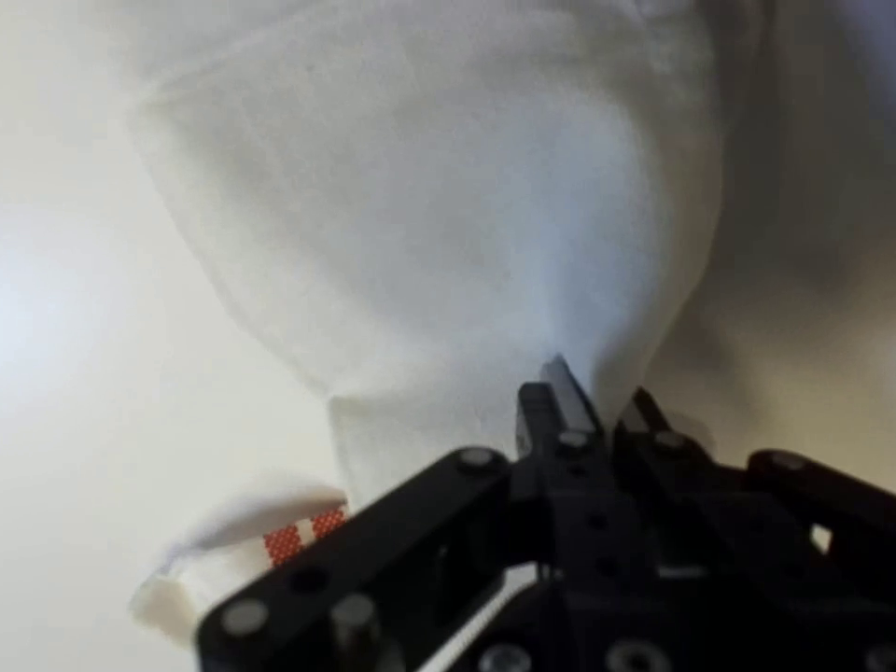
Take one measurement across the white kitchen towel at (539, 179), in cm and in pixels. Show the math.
True span ≈ 14.1 cm
Edge pixels: (219, 288), (726, 116)
Span in the image = √((726 − 219)² + (288 − 116)²) = 535 px
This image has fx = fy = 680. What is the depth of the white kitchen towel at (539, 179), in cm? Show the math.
Depth = focal length × true span ÷ span in the image = 680 × 14.1 ÷ 535 = 17.9 cm
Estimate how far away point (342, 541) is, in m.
0.101
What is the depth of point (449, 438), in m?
0.206
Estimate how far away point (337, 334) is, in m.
0.199
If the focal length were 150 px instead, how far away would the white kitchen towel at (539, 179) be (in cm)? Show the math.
Depth = focal length × true span ÷ span in the image = 150 × 14.1 ÷ 535 = 4.0 cm
